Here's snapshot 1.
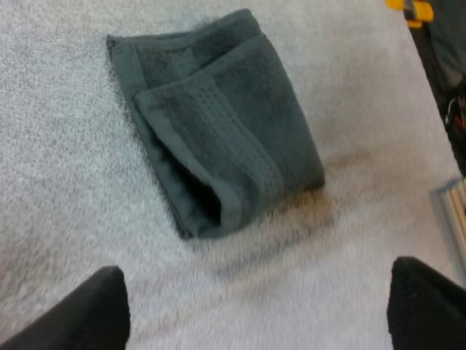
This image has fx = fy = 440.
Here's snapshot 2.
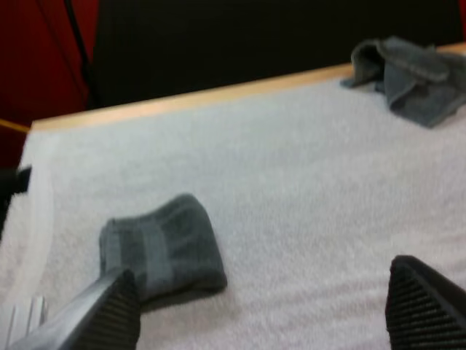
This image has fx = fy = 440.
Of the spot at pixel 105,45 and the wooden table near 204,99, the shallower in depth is the wooden table near 204,99.
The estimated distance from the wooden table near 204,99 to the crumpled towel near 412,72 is 15.0 inches.
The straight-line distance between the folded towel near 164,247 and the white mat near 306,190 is 8.7 inches.
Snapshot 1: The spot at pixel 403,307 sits 3.6 inches from the camera.
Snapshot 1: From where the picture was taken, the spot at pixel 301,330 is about 14.2 inches away.
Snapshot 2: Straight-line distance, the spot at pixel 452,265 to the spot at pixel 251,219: 9.8 inches.
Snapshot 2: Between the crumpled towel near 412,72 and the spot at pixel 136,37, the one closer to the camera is the crumpled towel near 412,72.
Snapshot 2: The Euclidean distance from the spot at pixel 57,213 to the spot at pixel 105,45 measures 31.3 inches.
